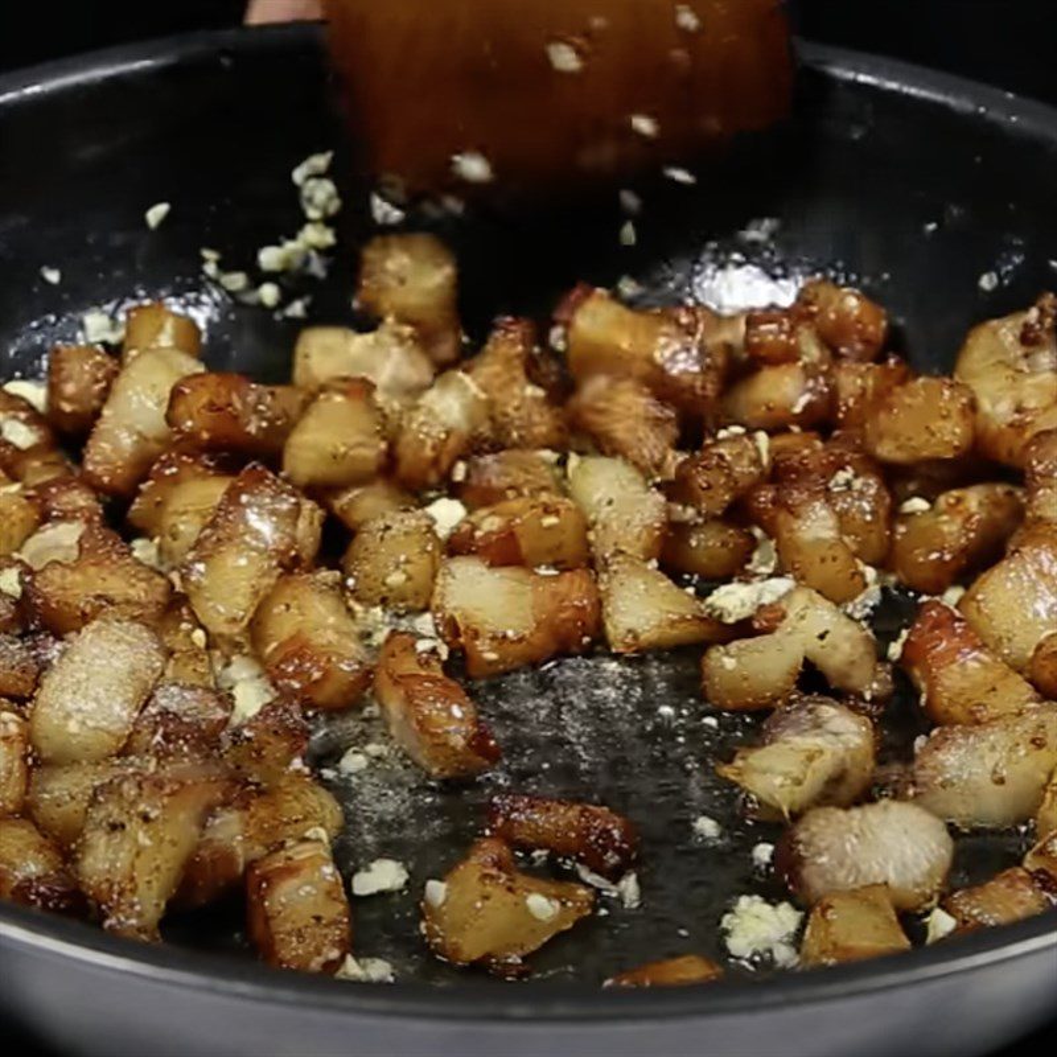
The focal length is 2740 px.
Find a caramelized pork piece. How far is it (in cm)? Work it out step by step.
Pixel: (868, 852)
Edge pixels: (778, 852), (953, 854)
Size in the image = sqrt((953 - 778)**2 + (854 - 852)**2) = 175 px
Actual size ~ 3.6 cm
Depth = focal length * actual size / size in the image = 2740 * 3.6 / 175 = 56.4 cm
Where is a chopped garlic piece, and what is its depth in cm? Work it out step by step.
Pixel: (745, 597)
Edge pixels: (707, 611), (794, 583)
Size in the image = sqrt((794 - 707)**2 + (611 - 583)**2) = 91 px
Actual size ~ 2.1 cm
Depth = focal length * actual size / size in the image = 2740 * 2.1 / 91 = 63.2 cm
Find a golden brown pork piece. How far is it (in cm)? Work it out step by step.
Pixel: (249, 550)
Edge pixels: (201, 621), (290, 486)
Size in the image = sqrt((290 - 201)**2 + (621 - 486)**2) = 162 px
Actual size ~ 3.7 cm
Depth = focal length * actual size / size in the image = 2740 * 3.7 / 162 = 62.6 cm
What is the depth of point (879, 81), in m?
0.70
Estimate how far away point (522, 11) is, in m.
0.63
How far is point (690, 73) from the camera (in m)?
0.66
